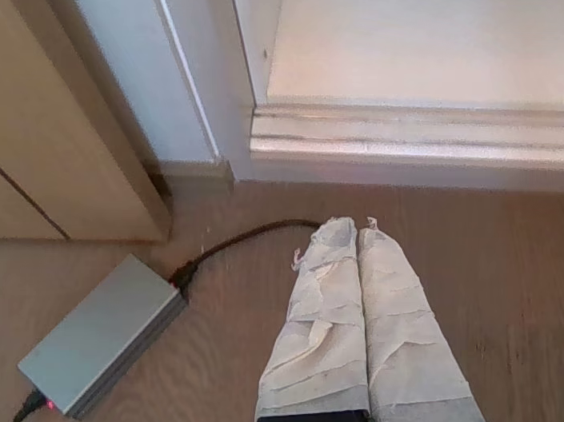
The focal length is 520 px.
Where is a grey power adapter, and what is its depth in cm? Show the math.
Position in the image: (86, 352)
Opposite edges: (44, 395), (162, 278)
Apparent size = √((162 - 44)² + (395 - 278)²) = 166 px
Real size ≈ 21.3 cm
Distance from the camera = focal length · real size / apparent size = 520 · 21.3 / 166 = 66.7 cm
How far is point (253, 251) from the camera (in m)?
0.800
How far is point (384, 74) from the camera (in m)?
0.830
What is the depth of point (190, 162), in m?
0.786
